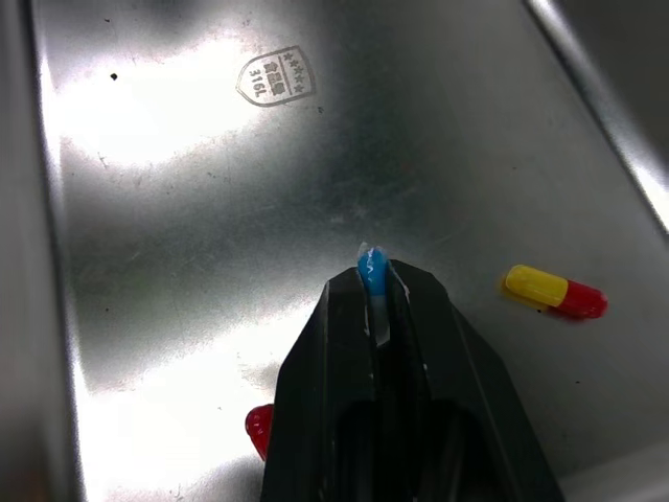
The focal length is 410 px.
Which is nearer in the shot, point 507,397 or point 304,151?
point 507,397

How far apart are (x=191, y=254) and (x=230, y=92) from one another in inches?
1.95

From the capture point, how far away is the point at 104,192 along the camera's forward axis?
0.110m

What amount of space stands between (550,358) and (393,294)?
0.132 feet

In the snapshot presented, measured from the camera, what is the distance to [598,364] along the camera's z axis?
9.3 centimetres

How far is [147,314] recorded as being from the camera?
10.0cm

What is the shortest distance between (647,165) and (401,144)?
0.210 feet

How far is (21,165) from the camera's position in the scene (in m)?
0.111

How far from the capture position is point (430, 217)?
0.346ft

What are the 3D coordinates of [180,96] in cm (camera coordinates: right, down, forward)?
(-4.5, -4.5, 11.9)

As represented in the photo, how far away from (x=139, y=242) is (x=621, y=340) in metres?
0.121

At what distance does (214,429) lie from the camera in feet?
0.302

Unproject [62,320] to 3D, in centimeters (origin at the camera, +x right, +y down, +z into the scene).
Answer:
(-6.7, 1.7, 10.0)

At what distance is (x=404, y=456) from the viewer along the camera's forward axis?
0.235 feet

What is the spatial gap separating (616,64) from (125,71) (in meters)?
0.140

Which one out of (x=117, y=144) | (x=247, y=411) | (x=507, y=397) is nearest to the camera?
(x=507, y=397)

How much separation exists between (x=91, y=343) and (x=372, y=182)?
0.081 meters

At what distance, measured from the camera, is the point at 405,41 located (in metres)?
0.122

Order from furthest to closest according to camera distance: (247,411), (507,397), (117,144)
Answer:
(117,144), (247,411), (507,397)

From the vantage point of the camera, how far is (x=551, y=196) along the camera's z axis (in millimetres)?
106

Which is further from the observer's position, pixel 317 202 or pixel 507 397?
pixel 317 202

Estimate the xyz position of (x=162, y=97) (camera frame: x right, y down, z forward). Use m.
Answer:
(-0.051, -0.045, 0.119)
